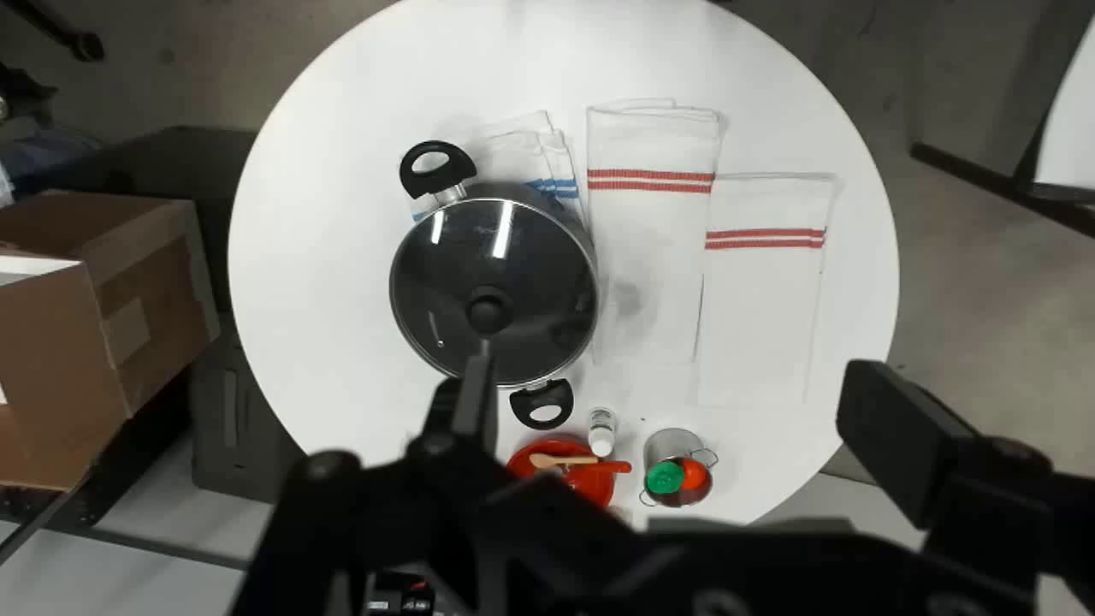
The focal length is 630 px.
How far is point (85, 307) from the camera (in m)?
0.926
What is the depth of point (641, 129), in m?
0.733
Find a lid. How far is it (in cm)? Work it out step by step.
Pixel: (492, 266)
Opposite edges: (392, 267), (595, 312)
Size in the image = √((595 − 392)² + (312 − 267)²) = 208 px
Real size ≈ 24.4 cm
Distance = focal length × real size / size in the image = 630 × 24.4 / 208 = 73.9 cm
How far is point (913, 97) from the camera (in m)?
1.388
